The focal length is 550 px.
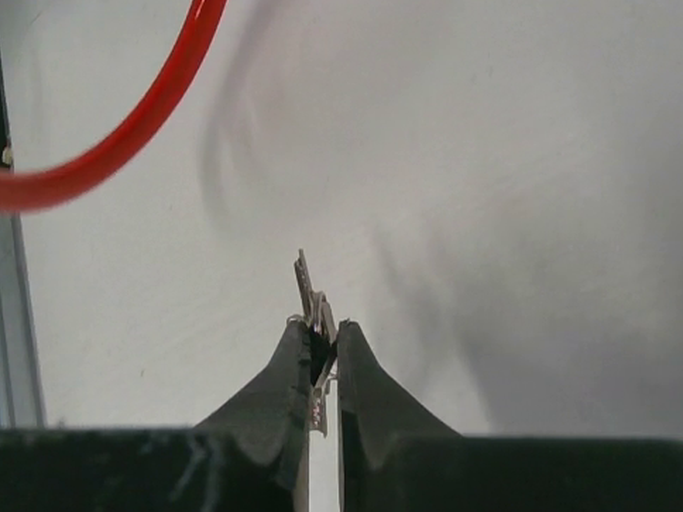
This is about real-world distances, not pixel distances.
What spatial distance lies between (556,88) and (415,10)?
6.3 cm

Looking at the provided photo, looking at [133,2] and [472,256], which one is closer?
[472,256]

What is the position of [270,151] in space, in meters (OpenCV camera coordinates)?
(-0.030, -0.044, 0.234)

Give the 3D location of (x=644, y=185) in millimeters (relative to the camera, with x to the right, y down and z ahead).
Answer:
(87, -20, 158)

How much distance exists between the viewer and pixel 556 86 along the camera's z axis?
17.5 cm

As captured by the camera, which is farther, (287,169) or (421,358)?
(287,169)

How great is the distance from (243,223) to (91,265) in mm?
110

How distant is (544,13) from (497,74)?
2.3cm

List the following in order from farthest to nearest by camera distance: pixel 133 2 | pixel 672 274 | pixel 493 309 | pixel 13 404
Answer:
pixel 13 404, pixel 133 2, pixel 493 309, pixel 672 274

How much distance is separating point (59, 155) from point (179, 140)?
0.10 meters

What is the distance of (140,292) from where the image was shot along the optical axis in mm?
270

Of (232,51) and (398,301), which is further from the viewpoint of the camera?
(232,51)

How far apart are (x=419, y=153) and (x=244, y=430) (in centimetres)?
14.3

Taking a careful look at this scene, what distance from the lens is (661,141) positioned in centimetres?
15.7

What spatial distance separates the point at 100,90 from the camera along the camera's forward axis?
0.31 meters

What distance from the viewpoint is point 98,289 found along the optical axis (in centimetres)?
28.8

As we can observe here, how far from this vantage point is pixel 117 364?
10.75 inches

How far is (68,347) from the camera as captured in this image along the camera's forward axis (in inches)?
11.71

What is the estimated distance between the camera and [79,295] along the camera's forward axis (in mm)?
297

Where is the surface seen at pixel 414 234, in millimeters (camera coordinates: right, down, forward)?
(26, -7, 195)

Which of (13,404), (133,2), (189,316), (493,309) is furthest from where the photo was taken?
(13,404)

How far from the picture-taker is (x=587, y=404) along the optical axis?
160mm

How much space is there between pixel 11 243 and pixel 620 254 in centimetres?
34.9
